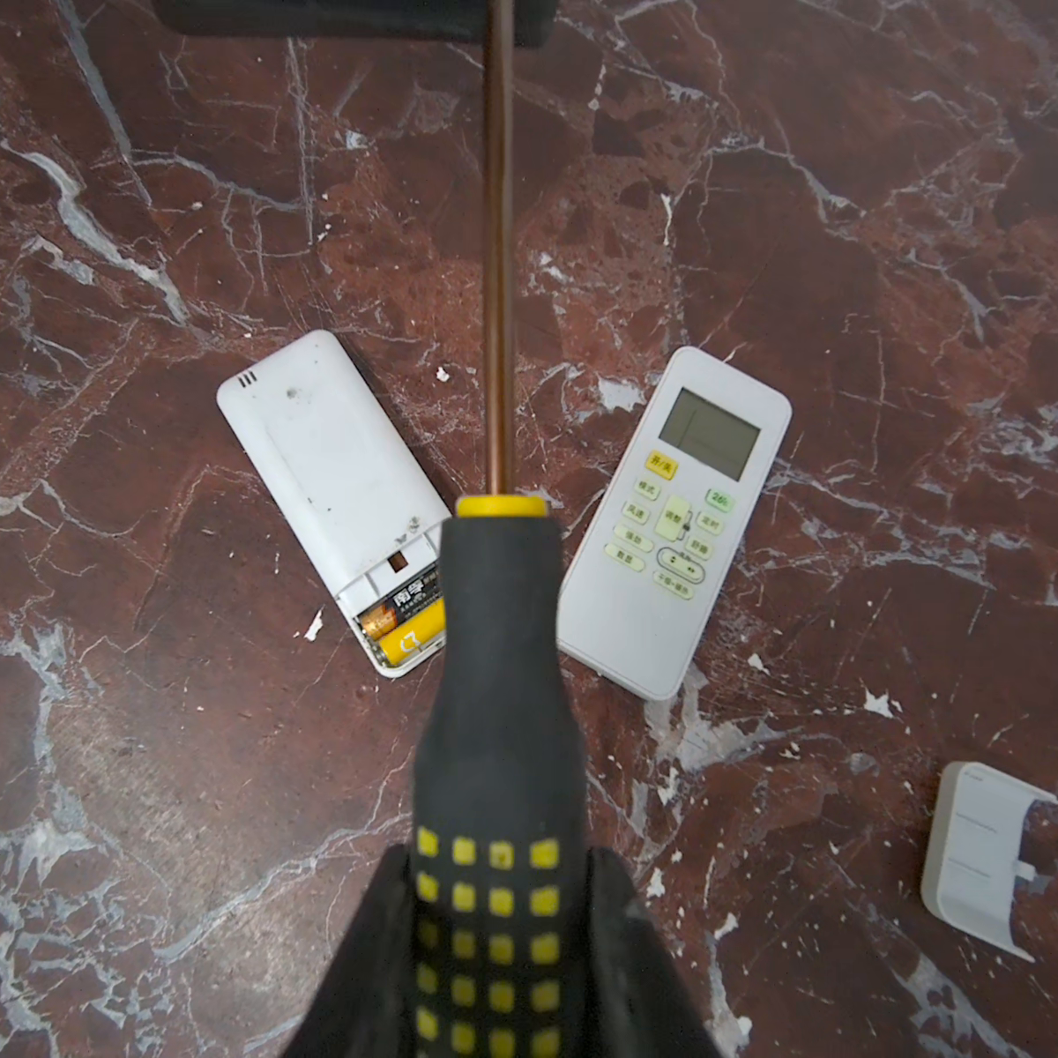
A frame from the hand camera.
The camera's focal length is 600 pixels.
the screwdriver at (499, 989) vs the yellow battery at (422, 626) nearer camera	screwdriver
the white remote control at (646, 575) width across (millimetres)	54
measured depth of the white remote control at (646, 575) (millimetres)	227
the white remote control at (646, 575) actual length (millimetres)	131
